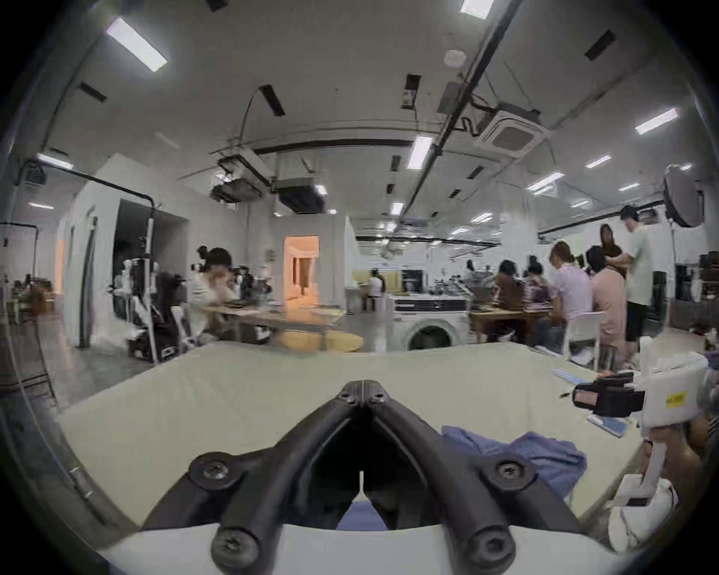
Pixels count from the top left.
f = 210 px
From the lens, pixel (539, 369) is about 0.71 m away.
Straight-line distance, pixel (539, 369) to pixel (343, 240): 6.09 m.
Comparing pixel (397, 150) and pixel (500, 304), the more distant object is pixel (397, 150).
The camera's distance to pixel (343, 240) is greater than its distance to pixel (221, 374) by 5.66 m.
